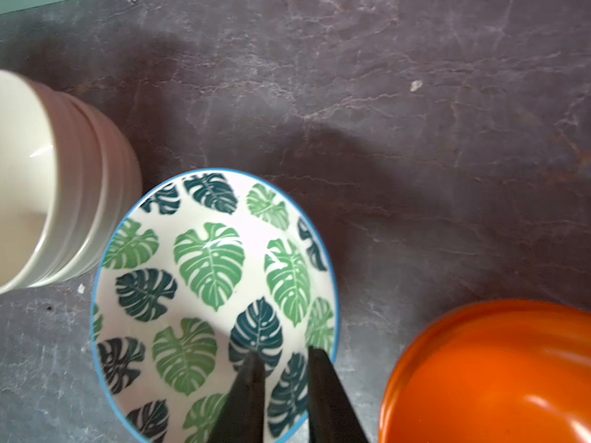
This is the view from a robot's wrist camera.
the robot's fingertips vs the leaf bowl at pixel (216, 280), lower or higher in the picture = lower
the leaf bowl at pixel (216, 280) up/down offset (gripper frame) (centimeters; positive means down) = 4.4
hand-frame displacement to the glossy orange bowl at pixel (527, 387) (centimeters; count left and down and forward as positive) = -10.0, 3.6, 1.9
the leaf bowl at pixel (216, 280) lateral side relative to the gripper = left
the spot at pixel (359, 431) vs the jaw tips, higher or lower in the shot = lower
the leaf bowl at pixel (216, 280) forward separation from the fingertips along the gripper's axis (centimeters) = 8.6
